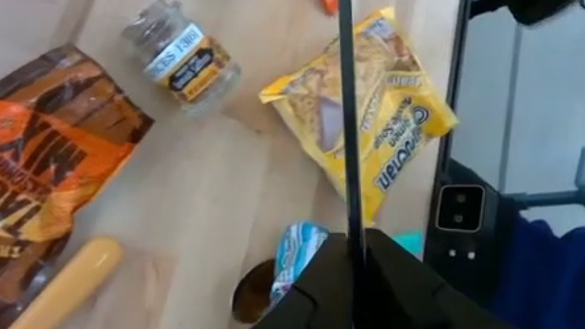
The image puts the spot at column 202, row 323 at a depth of 25.7 cm.
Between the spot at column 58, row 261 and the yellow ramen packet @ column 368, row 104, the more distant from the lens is the yellow ramen packet @ column 368, row 104.
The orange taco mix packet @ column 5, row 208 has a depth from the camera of 19.6 cm.
